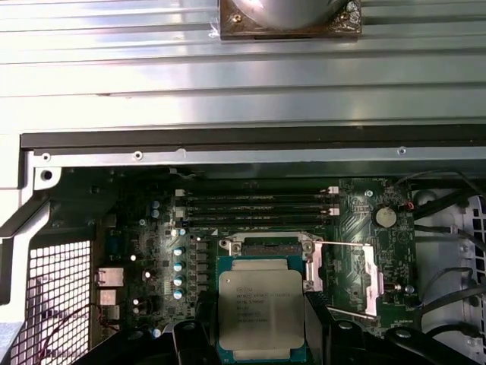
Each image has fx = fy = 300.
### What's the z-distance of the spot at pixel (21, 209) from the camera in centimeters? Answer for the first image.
about 16.2 cm

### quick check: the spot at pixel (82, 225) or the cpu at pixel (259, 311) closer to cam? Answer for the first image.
the cpu at pixel (259, 311)

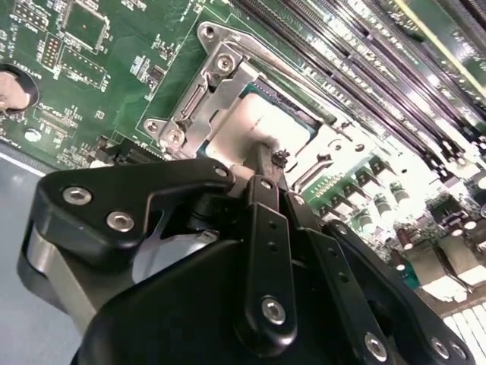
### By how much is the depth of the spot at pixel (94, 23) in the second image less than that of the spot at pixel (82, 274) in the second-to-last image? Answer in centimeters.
12.4 cm

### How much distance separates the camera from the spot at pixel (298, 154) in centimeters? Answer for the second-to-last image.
about 15.6 cm

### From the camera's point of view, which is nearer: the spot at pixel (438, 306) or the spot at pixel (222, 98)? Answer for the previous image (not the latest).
the spot at pixel (438, 306)

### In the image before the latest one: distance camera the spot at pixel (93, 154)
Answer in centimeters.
about 15.9 cm

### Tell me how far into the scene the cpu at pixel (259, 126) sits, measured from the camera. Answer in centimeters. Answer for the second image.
about 14.6 cm

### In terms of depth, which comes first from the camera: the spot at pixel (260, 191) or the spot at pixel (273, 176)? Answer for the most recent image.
the spot at pixel (260, 191)

